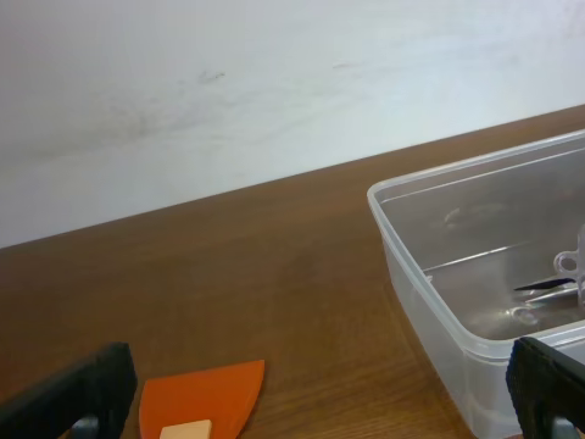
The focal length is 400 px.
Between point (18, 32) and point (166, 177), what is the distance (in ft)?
0.799

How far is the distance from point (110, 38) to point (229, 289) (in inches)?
14.31

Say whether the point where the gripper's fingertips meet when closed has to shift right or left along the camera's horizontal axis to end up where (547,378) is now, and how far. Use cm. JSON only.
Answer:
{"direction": "right", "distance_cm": 4.5}

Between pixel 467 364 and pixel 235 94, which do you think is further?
pixel 235 94

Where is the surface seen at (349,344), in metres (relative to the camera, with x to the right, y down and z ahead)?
(0.046, 0.100, 0.314)

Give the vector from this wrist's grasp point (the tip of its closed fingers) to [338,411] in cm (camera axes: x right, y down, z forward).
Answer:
(2.4, 9.7, 17.2)

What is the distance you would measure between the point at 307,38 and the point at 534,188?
36.2 centimetres

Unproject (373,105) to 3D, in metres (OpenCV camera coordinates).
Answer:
(0.124, -0.173, 0.594)

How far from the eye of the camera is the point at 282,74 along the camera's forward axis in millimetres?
562

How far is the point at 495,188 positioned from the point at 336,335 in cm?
18.6

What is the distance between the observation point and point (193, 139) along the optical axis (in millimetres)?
589

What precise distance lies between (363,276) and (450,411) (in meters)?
0.155

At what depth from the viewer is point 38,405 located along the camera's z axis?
6.8 centimetres

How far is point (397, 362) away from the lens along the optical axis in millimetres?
288

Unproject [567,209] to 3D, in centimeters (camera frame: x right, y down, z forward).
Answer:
(25.6, -1.0, 34.7)

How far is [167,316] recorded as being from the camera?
399 mm

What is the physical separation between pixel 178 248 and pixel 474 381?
1.311ft

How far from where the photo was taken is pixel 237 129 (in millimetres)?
589

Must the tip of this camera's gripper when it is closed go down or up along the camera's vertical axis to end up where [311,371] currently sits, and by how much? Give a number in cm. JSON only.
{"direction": "down", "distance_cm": 8.2}

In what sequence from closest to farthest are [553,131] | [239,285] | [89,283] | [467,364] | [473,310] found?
[467,364], [473,310], [239,285], [89,283], [553,131]

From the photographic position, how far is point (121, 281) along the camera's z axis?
47.6cm

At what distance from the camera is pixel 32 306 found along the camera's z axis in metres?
0.475

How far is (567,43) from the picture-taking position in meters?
0.580

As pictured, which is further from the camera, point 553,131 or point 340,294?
point 553,131

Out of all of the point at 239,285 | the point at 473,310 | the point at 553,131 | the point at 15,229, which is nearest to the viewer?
the point at 473,310

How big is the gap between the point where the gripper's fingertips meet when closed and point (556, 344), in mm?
137
